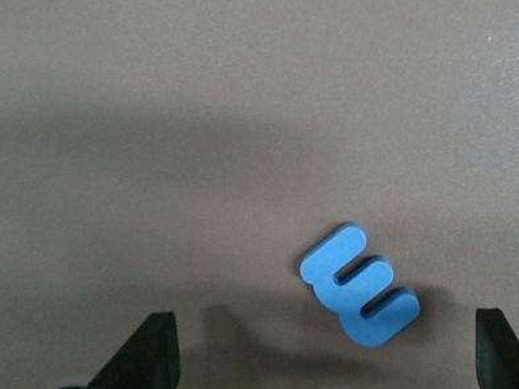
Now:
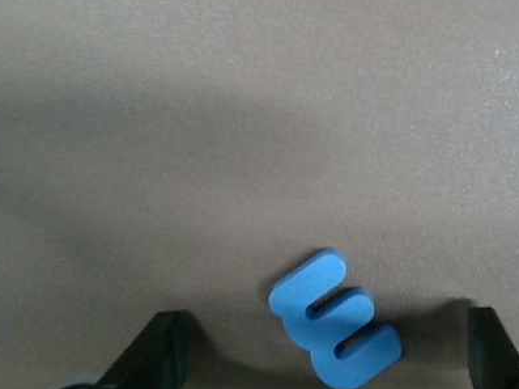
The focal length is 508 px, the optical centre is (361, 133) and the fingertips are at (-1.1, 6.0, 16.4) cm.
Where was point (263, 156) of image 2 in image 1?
[287, 144]
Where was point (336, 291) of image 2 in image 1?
[359, 260]
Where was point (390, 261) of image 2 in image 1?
[405, 230]
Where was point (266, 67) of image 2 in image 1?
[284, 65]
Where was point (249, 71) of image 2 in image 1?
[270, 69]
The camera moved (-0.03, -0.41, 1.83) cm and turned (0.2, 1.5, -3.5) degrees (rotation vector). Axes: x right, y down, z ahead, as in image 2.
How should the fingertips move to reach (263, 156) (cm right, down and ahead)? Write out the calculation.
Match in image 1: (287, 144)
Lens distortion: small
Corrected for the turn = (287, 144) rotated by (-0.2, -1.5, 3.5) degrees = (273, 141)
Shift in y = 141 - 156 = -15 px
Pixels from centre = 141 - 133 = 8 px
Depth = (focal length * move down - pixels from centre * move ahead) / shift = (508 * (-0.41) - 8 * 1.83) / (-15) = (-208.28 - 14.64) / (-15) = -222.92 / (-15) = 14.9 cm
Right of the camera = (x - centre x) * depth / focal length = (263 - 361) * 14.9 / 508 = -2.9 cm
Down from the camera = (y - centre y) * depth / focal length = (156 - 133) * 14.9 / 508 = 0.7 cm
From the fingertips = (right, down, depth) - fingertips = (-2.9, 0.7, 14.9) - (-1.1, 6.0, 16.4) = (-1.8, -5.3, -1.5) cm
Would the fingertips close on that exact spot? no
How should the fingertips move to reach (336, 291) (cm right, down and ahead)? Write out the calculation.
Match in image 1: (359, 260)
Lens distortion: small
Corrected for the turn = (359, 260) rotated by (-0.2, -1.5, 3.5) degrees = (338, 261)
Shift in y = 261 - 291 = -30 px
Pixels from centre = 261 - 133 = 128 px
Depth = (focal length * move down - pixels from centre * move ahead) / shift = (508 * (-0.41) - 128 * 1.83) / (-30) = (-208.28 - 234.24) / (-30) = -442.52 / (-30) = 14.8 cm
Right of the camera = (x - centre x) * depth / focal length = (336 - 361) * 14.8 / 508 = -0.7 cm
Down from the camera = (y - centre y) * depth / focal length = (291 - 133) * 14.8 / 508 = 4.6 cm
From the fingertips = (right, down, depth) - fingertips = (-0.7, 4.6, 14.8) - (-1.1, 6.0, 16.4) = (0.4, -1.4, -1.6) cm
Would the fingertips close on that exact spot? maybe
